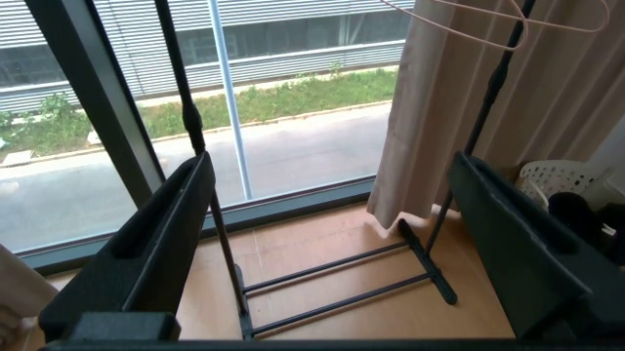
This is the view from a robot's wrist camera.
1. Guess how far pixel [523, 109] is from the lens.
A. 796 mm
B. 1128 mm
B. 1128 mm
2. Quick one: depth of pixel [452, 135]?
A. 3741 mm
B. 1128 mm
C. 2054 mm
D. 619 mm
B. 1128 mm
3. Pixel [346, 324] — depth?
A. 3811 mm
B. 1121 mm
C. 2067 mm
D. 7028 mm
B. 1121 mm
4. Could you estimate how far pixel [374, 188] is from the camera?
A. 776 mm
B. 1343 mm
B. 1343 mm
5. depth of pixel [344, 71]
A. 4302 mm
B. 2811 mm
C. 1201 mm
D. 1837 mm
C. 1201 mm
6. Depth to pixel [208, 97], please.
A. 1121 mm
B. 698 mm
A. 1121 mm
